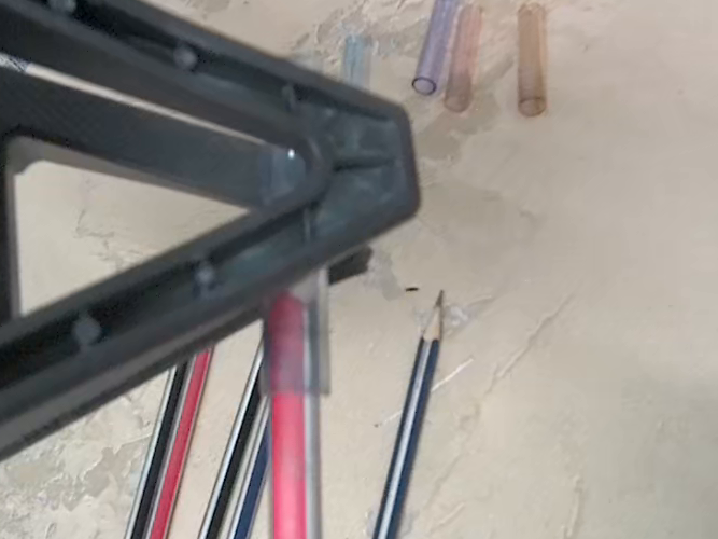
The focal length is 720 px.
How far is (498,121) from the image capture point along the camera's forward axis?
0.29 meters

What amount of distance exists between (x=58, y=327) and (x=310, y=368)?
0.114ft

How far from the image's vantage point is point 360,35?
0.34 metres

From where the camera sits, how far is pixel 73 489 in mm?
298

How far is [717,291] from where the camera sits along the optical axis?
227 millimetres

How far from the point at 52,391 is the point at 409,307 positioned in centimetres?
19.1

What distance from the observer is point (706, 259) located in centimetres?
23.2

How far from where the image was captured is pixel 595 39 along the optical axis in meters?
0.29

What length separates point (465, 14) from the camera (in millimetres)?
321

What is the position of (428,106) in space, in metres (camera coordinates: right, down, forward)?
(0.028, -0.064, 0.306)

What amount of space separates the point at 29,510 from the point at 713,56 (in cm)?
31.4

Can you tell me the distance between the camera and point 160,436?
0.28m

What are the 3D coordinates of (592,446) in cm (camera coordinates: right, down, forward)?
(6.8, 4.9, 22.2)

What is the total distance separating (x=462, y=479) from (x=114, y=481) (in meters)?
0.15

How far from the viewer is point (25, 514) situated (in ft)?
1.00

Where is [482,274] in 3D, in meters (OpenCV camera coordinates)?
(0.042, 0.001, 0.262)
